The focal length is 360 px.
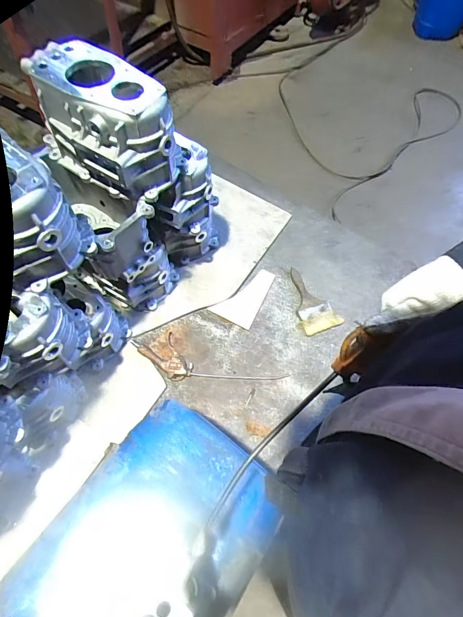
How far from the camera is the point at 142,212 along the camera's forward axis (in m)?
0.664

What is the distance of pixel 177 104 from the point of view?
6.143 feet

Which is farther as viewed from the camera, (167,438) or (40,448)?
(40,448)

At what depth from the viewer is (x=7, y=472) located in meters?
0.706

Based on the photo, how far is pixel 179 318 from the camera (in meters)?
0.925

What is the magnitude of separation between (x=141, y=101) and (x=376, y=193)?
4.572 feet

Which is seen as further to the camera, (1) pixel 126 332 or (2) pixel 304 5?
(2) pixel 304 5

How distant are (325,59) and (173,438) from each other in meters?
2.290

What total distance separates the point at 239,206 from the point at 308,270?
0.937ft

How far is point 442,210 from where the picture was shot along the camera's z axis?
168.0cm

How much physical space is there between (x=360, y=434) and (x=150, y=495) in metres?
0.441

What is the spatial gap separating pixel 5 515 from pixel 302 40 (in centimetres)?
254.5

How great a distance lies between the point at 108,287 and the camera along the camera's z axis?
85.0cm

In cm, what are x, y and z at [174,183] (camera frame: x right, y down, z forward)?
(-11.1, -24.5, 69.7)

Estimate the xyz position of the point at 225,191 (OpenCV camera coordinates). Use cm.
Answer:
(-1.7, -36.1, 110.4)

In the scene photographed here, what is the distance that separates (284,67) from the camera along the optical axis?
2.005 metres

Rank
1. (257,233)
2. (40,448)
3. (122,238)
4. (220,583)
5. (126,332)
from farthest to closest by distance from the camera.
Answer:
(257,233)
(126,332)
(40,448)
(122,238)
(220,583)

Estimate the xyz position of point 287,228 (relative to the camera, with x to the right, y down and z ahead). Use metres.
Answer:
(0.166, -0.238, 1.068)

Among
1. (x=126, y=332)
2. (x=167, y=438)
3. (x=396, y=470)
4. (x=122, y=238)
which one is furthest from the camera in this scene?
(x=126, y=332)

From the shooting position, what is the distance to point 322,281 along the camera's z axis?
1.007 m

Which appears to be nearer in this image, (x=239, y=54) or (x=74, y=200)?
(x=74, y=200)

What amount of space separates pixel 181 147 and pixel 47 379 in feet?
1.738

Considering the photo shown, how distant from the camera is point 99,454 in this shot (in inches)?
30.72
